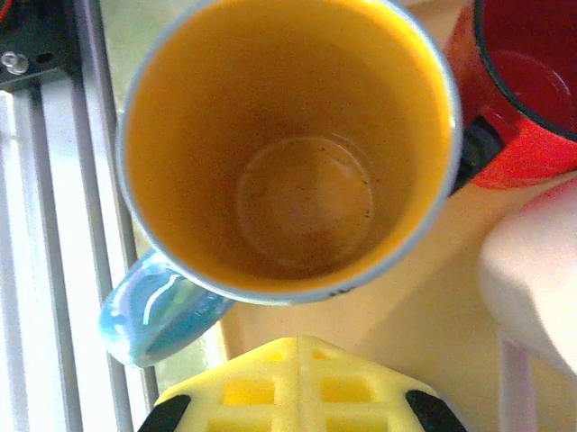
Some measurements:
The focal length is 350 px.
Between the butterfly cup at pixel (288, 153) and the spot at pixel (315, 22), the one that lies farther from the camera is the butterfly cup at pixel (288, 153).
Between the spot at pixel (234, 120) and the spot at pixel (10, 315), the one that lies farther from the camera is the spot at pixel (10, 315).
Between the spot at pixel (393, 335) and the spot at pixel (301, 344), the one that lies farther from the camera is the spot at pixel (393, 335).
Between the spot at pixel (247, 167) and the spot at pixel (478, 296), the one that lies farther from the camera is the spot at pixel (478, 296).
